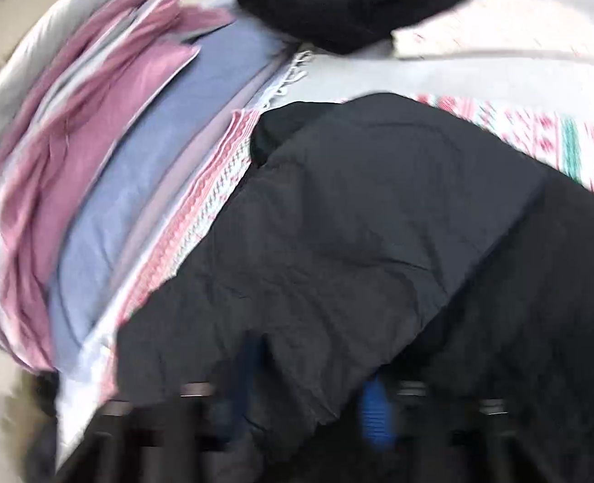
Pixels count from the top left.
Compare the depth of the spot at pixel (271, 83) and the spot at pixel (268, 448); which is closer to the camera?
The spot at pixel (268, 448).
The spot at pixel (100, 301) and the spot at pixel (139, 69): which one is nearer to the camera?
The spot at pixel (139, 69).
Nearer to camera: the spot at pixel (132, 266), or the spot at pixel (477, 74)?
The spot at pixel (477, 74).
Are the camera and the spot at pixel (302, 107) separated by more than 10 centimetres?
Yes.
